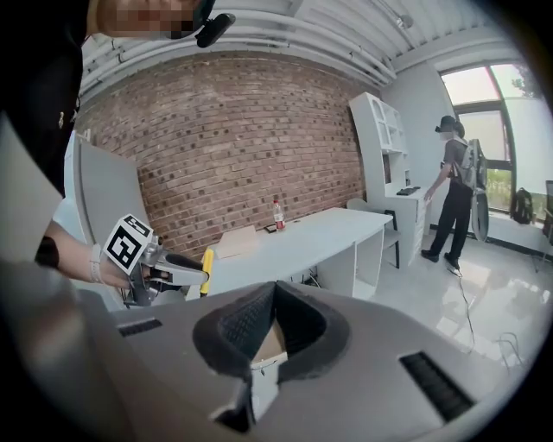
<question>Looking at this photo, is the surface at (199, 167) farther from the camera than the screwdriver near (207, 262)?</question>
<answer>Yep.</answer>
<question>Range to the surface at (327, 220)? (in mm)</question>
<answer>923 mm.</answer>
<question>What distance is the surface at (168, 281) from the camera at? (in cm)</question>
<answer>17.9 cm.</answer>
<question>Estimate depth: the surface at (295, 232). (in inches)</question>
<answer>32.9 in.</answer>
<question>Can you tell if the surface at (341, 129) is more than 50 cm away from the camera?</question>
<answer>Yep.</answer>
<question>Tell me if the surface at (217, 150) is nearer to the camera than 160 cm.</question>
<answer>Yep.</answer>
